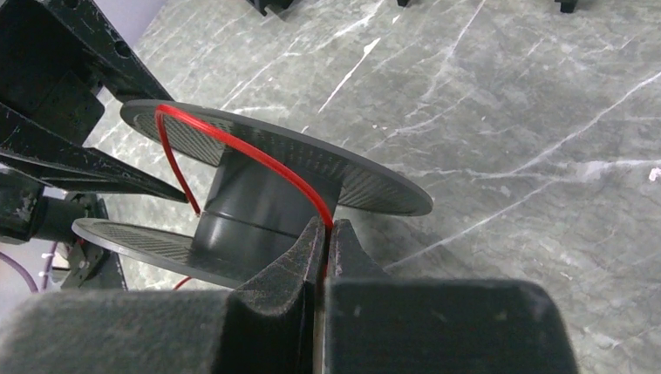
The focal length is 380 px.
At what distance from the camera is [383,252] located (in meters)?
0.307

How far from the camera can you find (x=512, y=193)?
0.263 meters

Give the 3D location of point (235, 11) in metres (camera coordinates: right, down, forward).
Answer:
(-0.138, -0.257, 0.553)

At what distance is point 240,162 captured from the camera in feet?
0.717

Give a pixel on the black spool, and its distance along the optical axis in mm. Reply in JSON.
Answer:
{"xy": [259, 194], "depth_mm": 212}

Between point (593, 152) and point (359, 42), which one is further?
point (359, 42)

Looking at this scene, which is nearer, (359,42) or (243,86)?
(359,42)

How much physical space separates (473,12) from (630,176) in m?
0.187

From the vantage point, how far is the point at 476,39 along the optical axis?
314mm

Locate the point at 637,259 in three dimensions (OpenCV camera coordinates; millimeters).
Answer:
(180, 43, 212)

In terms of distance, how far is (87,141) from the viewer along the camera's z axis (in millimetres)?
718

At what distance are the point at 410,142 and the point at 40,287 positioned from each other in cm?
64.8

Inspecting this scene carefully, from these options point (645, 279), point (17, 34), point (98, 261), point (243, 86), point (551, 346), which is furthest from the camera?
point (98, 261)

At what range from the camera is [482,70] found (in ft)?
0.994

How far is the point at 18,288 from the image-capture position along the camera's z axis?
688 millimetres

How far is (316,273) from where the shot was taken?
0.303ft

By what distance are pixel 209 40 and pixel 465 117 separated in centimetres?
43.0

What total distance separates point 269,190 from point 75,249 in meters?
0.525
